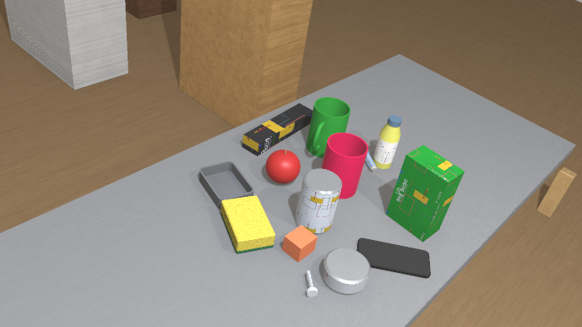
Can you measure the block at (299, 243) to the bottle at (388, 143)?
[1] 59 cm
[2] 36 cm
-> 2
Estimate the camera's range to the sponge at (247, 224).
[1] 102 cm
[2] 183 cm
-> 1
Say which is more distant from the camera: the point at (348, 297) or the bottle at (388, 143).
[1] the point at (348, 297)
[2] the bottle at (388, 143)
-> 2
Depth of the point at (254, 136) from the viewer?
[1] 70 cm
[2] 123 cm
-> 2
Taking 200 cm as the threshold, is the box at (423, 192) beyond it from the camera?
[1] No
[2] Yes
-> 1
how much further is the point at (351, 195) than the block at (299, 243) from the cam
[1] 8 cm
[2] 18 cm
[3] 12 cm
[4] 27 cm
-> 2
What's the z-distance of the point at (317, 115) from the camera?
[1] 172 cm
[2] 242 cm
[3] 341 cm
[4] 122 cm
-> 4
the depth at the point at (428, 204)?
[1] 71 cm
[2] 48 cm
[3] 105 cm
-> 3
